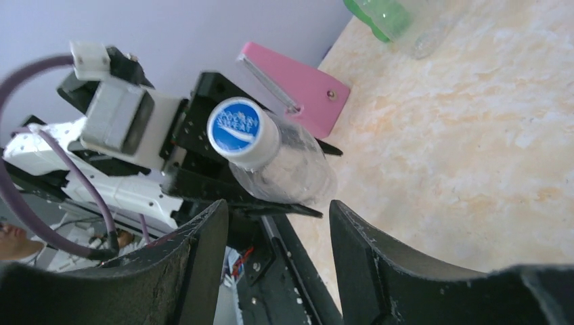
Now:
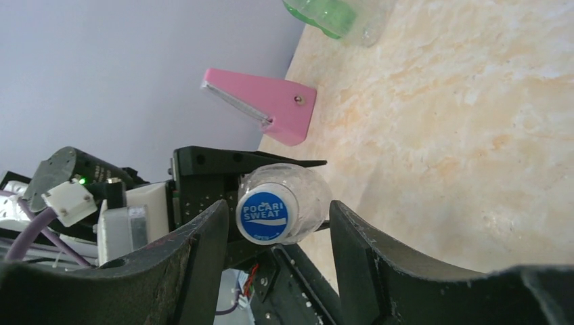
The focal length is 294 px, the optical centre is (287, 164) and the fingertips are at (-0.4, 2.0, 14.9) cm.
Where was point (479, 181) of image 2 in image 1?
[514, 227]
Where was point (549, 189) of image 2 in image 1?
out of view
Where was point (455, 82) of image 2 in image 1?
[509, 121]
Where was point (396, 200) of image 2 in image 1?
[416, 223]
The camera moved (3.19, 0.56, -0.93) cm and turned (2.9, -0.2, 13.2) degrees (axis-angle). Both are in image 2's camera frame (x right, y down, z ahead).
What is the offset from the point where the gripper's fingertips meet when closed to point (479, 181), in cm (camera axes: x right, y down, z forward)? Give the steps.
Same point in image 1: (514, 227)
Lens distortion: small
With the camera's turn undone = (514, 227) rotated by (-2.9, 0.2, -13.2) degrees = (528, 188)
Parallax in x = 528 - 479 = 49 px
Pixels from centre = 528 - 287 = 241 px
Depth = (focal length · move right - pixels from centre · move ahead) / parallax = (294 · 3.19 - 241 · (-0.93)) / 49 = (937.86 - (-224.13)) / 49 = 1161.99 / 49 = 23.7 cm
Right of the camera ≈ 15.7 cm
Down from the camera ≈ 1.4 cm
From the fingertips = (right, down, depth) - fingertips = (15.7, 1.4, 23.7) - (-0.4, 2.0, 14.9) = (16.1, -0.6, 8.8) cm
Between the fingers? no
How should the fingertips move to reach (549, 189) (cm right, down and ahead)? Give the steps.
Same point in image 1: out of view, so can't triangulate
Estimated depth ≈ 19.2 cm
Right of the camera ≈ 17.4 cm
Down from the camera ≈ 1.6 cm
From the fingertips = (right, down, depth) - fingertips = (17.4, 1.6, 19.2) - (-0.4, 2.0, 14.9) = (17.8, -0.4, 4.3) cm
Between the fingers? no
